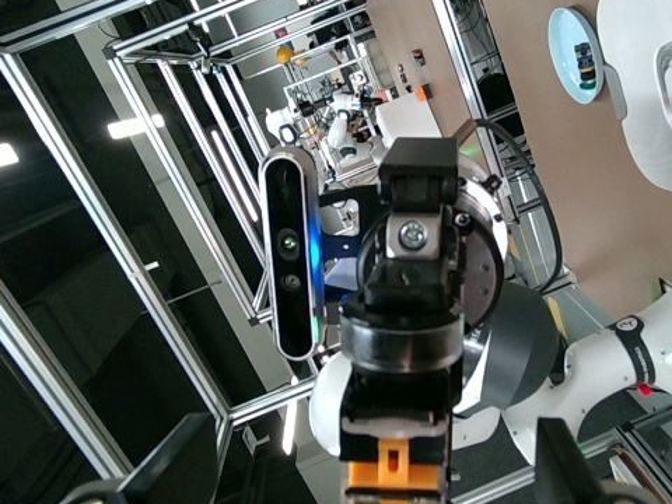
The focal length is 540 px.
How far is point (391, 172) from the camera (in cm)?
25.1
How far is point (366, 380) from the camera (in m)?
0.24
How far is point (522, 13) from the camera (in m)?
1.24
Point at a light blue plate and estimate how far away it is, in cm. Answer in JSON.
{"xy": [571, 30], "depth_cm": 99.1}
